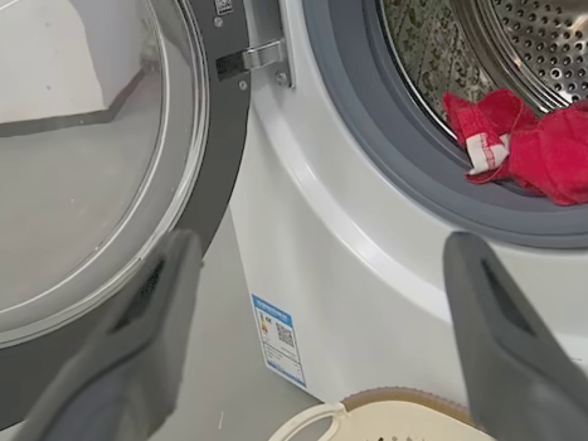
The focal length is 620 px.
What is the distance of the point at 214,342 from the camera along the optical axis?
866mm

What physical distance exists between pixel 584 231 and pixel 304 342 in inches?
13.87

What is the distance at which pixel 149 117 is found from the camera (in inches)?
18.29

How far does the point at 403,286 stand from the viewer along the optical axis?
524 millimetres

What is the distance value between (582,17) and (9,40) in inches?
23.70

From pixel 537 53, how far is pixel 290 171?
38.9 cm

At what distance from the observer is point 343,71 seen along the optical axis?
0.49 meters

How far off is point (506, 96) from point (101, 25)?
343 mm

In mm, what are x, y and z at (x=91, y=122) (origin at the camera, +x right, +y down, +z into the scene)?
(-145, -70, 438)

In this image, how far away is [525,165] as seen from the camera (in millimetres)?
465

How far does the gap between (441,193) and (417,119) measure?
0.09m

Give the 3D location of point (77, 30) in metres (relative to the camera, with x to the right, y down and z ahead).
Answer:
(-0.148, -0.129, 0.416)

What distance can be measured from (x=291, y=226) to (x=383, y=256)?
10.3 centimetres

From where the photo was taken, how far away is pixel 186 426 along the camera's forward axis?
0.74m

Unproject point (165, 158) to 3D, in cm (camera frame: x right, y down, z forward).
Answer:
(-10.1, -4.9, 48.0)

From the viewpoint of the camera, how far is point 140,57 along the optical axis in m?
0.45

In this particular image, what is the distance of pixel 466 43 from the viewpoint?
2.541 ft

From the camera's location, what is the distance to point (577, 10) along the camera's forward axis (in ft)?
2.26
